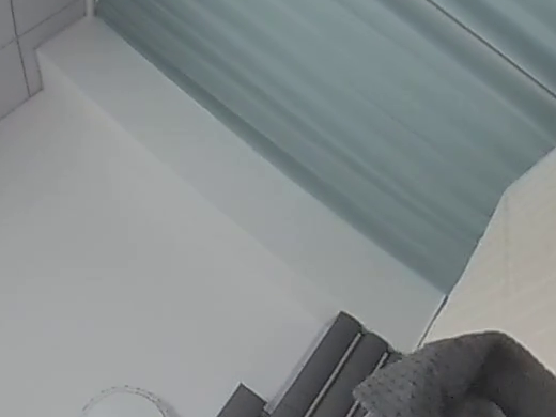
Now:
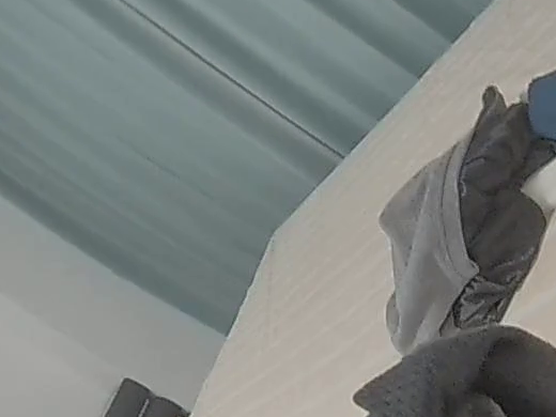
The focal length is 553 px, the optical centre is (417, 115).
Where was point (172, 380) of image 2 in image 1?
[389, 319]
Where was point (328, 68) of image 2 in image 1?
out of view
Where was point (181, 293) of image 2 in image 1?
[399, 243]
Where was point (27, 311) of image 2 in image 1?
[258, 243]
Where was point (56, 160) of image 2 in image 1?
[295, 108]
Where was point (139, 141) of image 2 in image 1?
[378, 94]
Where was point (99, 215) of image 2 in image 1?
[332, 160]
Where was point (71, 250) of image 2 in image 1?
[301, 191]
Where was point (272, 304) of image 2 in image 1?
[510, 257]
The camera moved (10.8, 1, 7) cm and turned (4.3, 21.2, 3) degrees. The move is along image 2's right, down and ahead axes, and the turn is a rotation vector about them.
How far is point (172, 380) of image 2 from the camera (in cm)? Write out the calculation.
In image 1: (389, 319)
Lens distortion: too large to triangulate
Depth by eye ≈ 261.5 cm
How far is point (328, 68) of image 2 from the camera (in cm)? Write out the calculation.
In image 1: out of view, so can't triangulate
Depth by eye ≈ 184.6 cm
